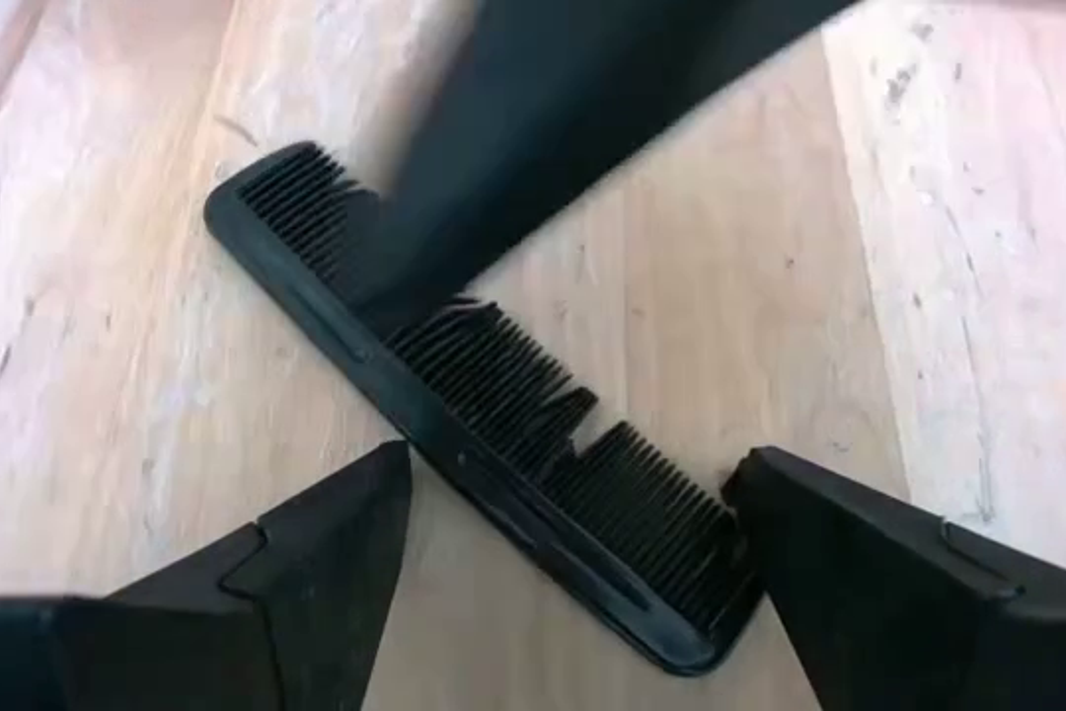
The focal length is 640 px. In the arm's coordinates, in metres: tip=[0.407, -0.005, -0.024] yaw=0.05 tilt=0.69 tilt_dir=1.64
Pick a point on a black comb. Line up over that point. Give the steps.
Black comb: pixel (464, 395)
Spot straight below the gripper: (570, 467)
Gap right in the image ≈ -0.018 m
Gap up in the image ≈ 0.012 m
Image right, in the arm's axes = (cos(yaw), sin(yaw)) = (cos(0.05), sin(0.05)) = (0.999, 0.050)
Image up, in the arm's axes = (-sin(yaw), cos(yaw)) = (-0.050, 0.999)
Move = gap right × image right + gap up × image up = -0.018 × (0.999, 0.050) + 0.012 × (-0.050, 0.999) = (-0.019, 0.011) m
Target = tip + move = (0.407, -0.005) + (-0.019, 0.011) = (0.388, 0.006) m
Length of the move = √((-0.019)² + 0.011²) = 0.022 m
Lined up before the move (within 0.02 m)? 0.022 ≥ 0.02, so no
